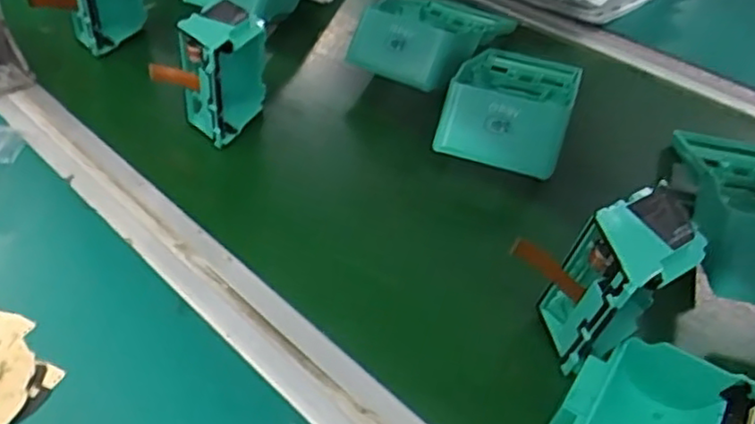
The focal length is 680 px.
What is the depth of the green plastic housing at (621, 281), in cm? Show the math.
Edges: (537, 311), (706, 240)
Physical span ~ 8.9 cm
Span in pixels = sqrt((706 - 537)**2 + (311 - 240)**2) = 183 px
Distance = focal length * physical span / span in pixels = 680 * 8.9 / 183 = 33.1 cm
